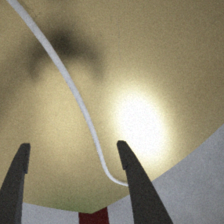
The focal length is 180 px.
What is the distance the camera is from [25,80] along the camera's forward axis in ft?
0.454

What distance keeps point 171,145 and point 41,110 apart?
19.8 centimetres

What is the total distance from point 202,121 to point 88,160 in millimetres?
177

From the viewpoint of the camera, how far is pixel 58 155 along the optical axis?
0.711ft

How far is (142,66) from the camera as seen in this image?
160 mm

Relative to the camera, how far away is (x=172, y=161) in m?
0.300

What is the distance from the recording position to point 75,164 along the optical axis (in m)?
0.239

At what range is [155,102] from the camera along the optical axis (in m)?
0.194

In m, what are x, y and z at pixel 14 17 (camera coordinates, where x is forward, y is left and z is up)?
(0.102, 0.068, 0.072)

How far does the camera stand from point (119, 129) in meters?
0.208

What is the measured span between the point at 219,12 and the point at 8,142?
0.278 meters

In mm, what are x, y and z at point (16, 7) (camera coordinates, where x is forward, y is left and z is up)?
(94, 62, 75)

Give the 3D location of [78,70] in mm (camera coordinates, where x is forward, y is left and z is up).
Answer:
(147, 28, 36)

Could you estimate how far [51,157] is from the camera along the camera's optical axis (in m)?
0.217

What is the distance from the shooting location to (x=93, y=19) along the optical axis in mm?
122

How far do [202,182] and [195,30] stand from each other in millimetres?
495
